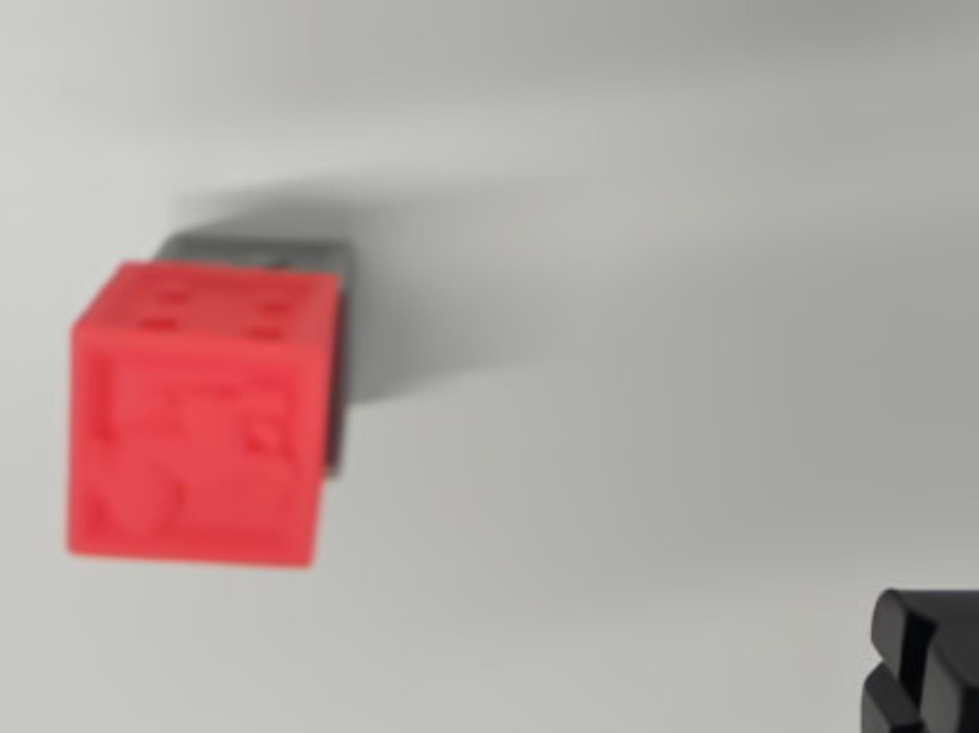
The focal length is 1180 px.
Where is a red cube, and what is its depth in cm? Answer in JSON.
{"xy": [204, 361], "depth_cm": 25.1}
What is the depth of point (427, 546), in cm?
37.8
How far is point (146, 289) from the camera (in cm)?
27.8
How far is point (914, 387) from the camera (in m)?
0.36
